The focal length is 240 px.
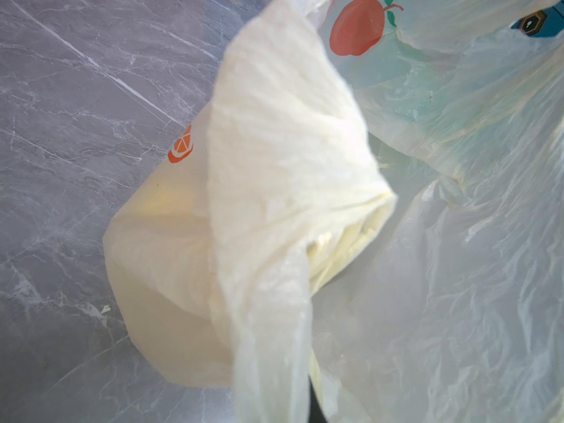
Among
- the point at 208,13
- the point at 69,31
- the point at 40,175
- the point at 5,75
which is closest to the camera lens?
the point at 40,175

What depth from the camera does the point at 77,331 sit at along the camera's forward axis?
211 millimetres

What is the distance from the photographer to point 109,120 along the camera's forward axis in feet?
0.952

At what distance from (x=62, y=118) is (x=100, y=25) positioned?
16.3 centimetres

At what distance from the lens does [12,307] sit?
8.13 inches

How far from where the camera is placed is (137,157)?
0.924 feet

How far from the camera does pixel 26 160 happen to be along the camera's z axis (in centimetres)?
25.1

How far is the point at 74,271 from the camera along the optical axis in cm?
22.6

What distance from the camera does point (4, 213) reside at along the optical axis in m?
0.230

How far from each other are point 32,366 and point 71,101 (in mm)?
263

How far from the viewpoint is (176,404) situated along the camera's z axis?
209 millimetres

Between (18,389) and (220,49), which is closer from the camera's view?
(18,389)

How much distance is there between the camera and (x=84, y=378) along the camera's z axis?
0.201 m

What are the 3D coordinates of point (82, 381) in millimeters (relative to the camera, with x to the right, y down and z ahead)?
(-165, 132, 200)

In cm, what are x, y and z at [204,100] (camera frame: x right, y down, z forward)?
(-10.9, -14.6, 33.5)

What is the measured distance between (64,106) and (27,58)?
3.39 inches

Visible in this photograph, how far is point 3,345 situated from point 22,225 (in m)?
0.098

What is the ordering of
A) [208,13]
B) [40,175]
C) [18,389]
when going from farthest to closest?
[208,13] → [40,175] → [18,389]

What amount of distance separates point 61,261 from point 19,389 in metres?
0.094

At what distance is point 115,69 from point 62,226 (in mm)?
210

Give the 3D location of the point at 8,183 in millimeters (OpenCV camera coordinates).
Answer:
(-274, -27, 240)

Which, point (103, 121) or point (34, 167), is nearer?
point (34, 167)
